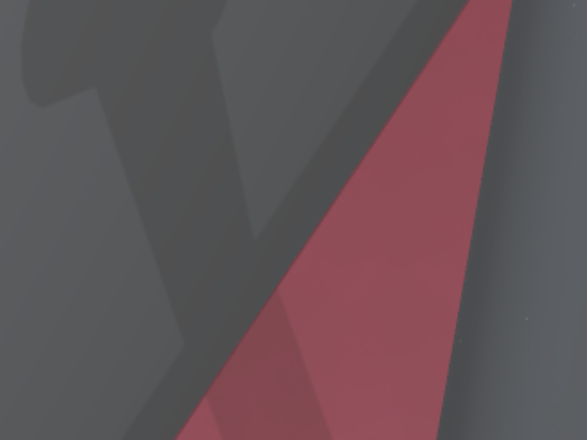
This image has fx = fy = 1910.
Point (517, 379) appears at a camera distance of 35 centimetres.
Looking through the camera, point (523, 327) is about 36 centimetres away.
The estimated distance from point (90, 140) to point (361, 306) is 29 centimetres.
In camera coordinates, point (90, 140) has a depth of 86 centimetres.
